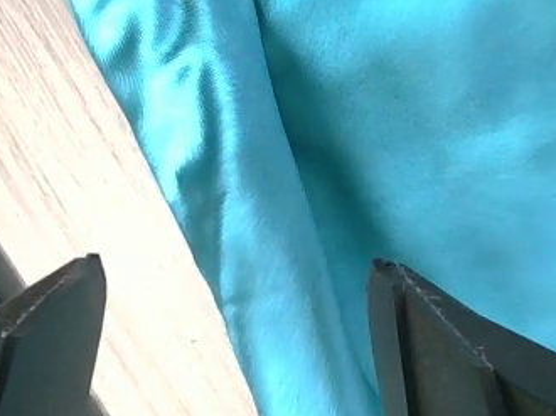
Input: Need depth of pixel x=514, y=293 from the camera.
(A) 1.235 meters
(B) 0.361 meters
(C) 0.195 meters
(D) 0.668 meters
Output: (C)
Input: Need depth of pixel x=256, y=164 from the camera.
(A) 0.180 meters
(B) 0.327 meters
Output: (A)
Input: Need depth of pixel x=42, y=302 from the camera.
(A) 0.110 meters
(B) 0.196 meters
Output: (A)
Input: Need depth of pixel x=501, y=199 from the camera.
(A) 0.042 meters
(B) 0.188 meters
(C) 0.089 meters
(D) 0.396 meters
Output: (B)
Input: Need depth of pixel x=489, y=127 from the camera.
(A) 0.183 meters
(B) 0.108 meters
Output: (A)
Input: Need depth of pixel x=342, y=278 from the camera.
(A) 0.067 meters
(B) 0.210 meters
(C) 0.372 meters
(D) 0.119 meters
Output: (B)
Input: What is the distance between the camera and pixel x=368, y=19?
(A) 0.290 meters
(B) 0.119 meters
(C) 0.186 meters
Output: (C)
